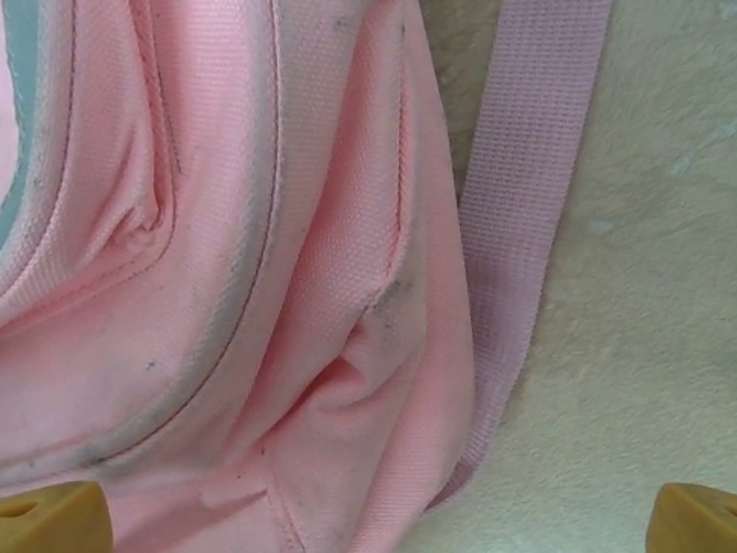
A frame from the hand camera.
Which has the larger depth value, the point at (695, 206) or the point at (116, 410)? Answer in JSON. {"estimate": "point at (695, 206)"}
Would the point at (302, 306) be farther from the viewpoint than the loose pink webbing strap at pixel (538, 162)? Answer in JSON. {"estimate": false}
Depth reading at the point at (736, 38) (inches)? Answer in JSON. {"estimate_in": 4.5}
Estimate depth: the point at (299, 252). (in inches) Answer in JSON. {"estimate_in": 3.5}
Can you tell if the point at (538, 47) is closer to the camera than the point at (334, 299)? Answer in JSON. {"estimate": false}
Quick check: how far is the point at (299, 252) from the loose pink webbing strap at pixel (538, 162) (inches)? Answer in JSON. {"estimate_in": 2.8}
